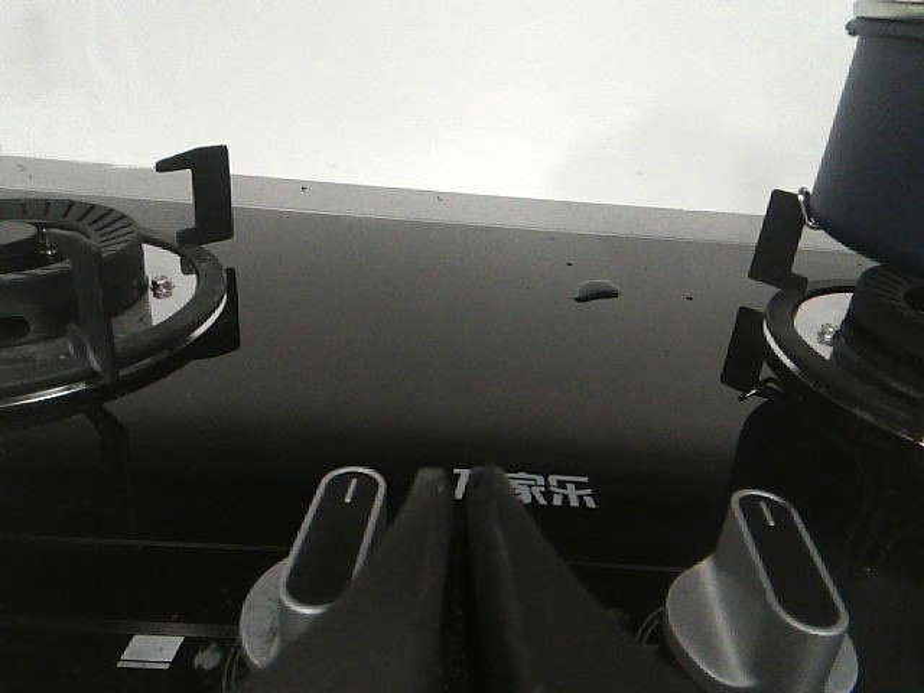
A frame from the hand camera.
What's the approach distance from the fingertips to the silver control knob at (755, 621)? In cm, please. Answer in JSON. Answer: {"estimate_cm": 1.8}
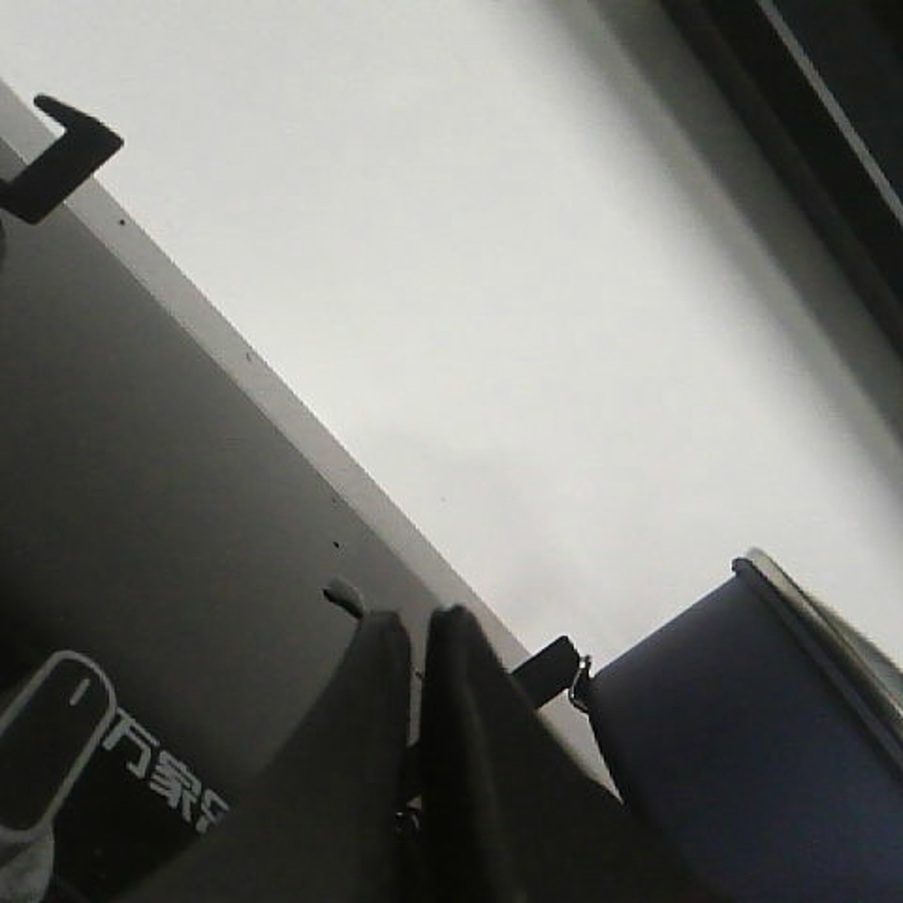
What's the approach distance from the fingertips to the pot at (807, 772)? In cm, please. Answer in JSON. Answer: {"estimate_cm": 14.0}
